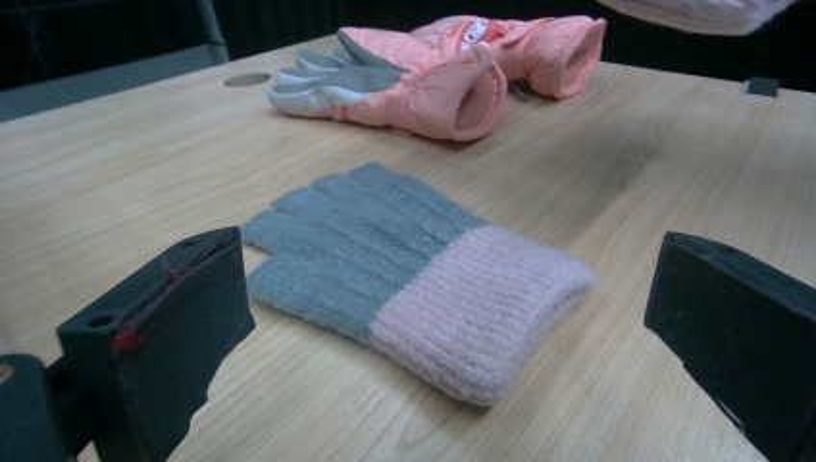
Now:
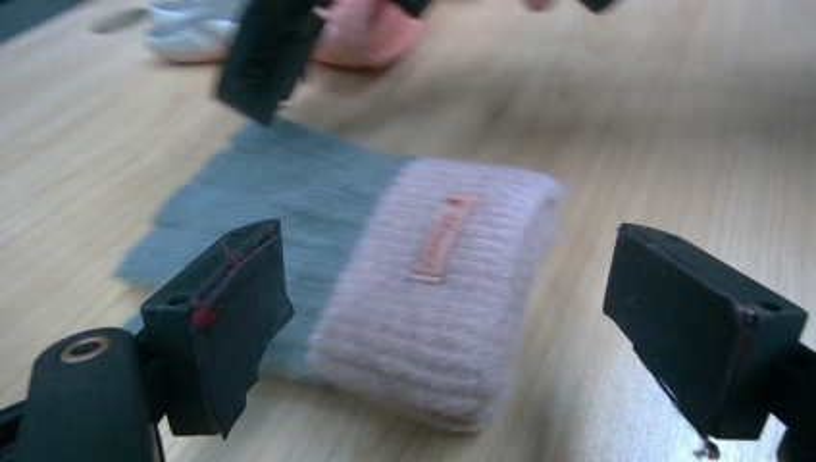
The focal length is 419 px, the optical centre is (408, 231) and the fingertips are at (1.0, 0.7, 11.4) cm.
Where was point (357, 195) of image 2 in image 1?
[428, 234]
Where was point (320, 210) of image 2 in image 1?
[399, 239]
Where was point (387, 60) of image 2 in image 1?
[470, 139]
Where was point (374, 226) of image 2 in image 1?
[436, 260]
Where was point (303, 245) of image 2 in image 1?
[377, 254]
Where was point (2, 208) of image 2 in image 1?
[128, 197]
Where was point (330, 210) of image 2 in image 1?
[404, 238]
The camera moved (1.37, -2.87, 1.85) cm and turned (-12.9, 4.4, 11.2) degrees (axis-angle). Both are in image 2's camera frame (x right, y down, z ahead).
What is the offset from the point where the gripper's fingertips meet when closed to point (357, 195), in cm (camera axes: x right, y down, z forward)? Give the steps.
Same point in image 1: (428, 234)
Lens distortion: small
Corrected for the turn = (428, 234) rotated by (12.9, -4.4, -11.2) degrees = (387, 138)
Parallax in y = 138 - 195 = -57 px
Pixels from centre = 138 - 231 = -93 px
Depth = (focal length · move down - pixels from centre · move ahead) / parallax = (419 · (-2.87) - (-93) · 1.85) / (-57) = (-1202.53 - (-172.05)) / (-57) = -1030.48 / (-57) = 18.1 cm
Right of the camera = (x - centre x) · depth / focal length = (357 - 408) · 18.1 / 419 = -2.2 cm
Down from the camera = (y - centre y) · depth / focal length = (195 - 231) · 18.1 / 419 = -1.6 cm
From the fingertips = (right, down, depth) - fingertips = (-2.2, -1.6, 18.1) - (1.0, 0.7, 11.4) = (-3.2, -2.3, 6.7) cm
If I closed now, would that point be between the fingertips? no
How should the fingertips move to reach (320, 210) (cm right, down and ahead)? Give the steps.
Same point in image 1: (399, 239)
Lens distortion: small
Corrected for the turn = (399, 239) rotated by (12.9, -4.4, -11.2) degrees = (359, 149)
Parallax in y = 149 - 210 = -61 px
Pixels from centre = 149 - 231 = -82 px
Depth = (focal length · move down - pixels from centre · move ahead) / parallax = (419 · (-2.87) - (-82) · 1.85) / (-61) = (-1202.53 - (-151.7)) / (-61) = -1050.83 / (-61) = 17.2 cm
Right of the camera = (x - centre x) · depth / focal length = (320 - 408) · 17.2 / 419 = -3.6 cm
Down from the camera = (y - centre y) · depth / focal length = (210 - 231) · 17.2 / 419 = -0.9 cm
From the fingertips = (right, down, depth) - fingertips = (-3.6, -0.9, 17.2) - (1.0, 0.7, 11.4) = (-4.6, -1.6, 5.8) cm
If I closed now, would that point be between the fingertips? no
